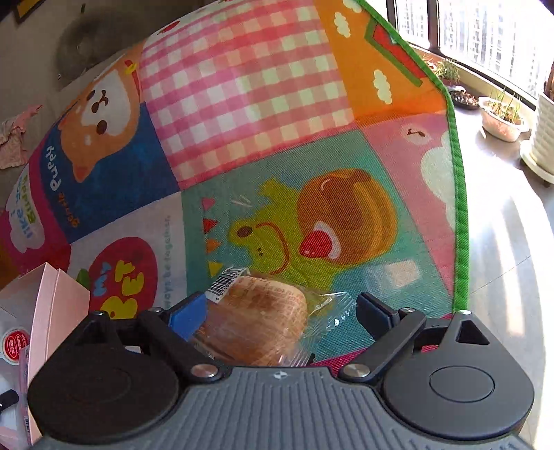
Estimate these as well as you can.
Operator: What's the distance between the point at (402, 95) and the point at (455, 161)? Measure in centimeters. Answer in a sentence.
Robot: From the point at (402, 95) to the point at (455, 161) it is 9.2 centimeters.
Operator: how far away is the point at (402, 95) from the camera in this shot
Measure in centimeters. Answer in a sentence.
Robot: Along the camera's viewing axis, the point at (402, 95) is 22.8 centimeters out.
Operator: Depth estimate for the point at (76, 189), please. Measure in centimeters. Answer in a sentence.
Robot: The distance from the camera to the point at (76, 189) is 24.3 centimeters.
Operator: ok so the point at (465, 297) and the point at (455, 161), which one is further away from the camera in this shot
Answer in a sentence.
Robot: Of the point at (465, 297) and the point at (455, 161), the more distant from the viewpoint is the point at (455, 161).
